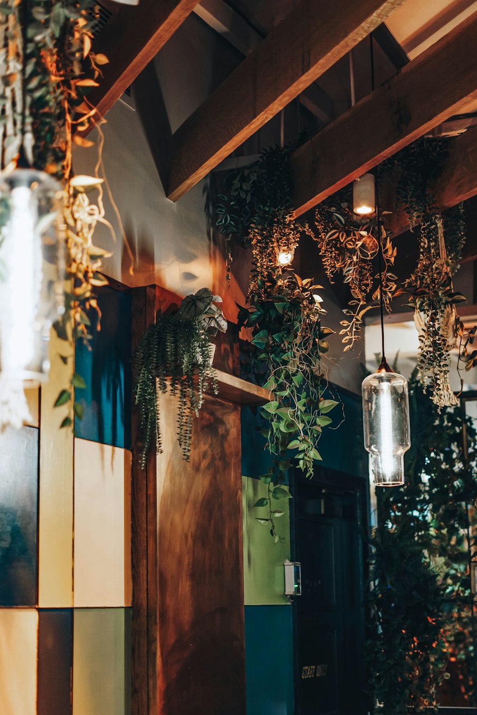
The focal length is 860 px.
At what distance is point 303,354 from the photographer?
4.56 metres

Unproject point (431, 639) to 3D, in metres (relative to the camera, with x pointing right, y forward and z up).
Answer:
(1.32, 5.84, -1.93)

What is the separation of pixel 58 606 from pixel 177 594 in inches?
27.1

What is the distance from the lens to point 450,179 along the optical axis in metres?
4.53

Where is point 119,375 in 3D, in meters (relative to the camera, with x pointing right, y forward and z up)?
(-0.51, 3.66, -0.07)

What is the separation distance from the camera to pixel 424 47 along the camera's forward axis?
4786 mm

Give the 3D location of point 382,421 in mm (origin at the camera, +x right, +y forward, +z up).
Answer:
(608, 3617, -269)

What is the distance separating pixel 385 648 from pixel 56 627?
3450 mm

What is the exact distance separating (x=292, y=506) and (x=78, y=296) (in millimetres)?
3789

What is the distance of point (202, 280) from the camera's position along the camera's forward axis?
4.54 metres

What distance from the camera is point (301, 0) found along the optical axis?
11.6 feet

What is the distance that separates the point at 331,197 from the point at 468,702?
12.2 feet

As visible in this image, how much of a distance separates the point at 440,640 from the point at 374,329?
2416 mm

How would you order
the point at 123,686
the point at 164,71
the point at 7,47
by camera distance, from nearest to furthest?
the point at 7,47 < the point at 123,686 < the point at 164,71

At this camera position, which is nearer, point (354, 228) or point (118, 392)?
point (118, 392)

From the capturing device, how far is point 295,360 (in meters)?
4.48

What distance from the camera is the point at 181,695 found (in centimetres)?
356

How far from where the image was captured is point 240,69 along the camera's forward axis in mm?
3913

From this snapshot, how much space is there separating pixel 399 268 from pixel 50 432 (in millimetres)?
3791

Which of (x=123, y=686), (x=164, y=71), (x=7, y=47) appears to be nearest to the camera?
(x=7, y=47)

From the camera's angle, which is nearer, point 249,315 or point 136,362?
point 136,362

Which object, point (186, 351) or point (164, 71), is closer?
point (186, 351)

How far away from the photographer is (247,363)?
4.61m
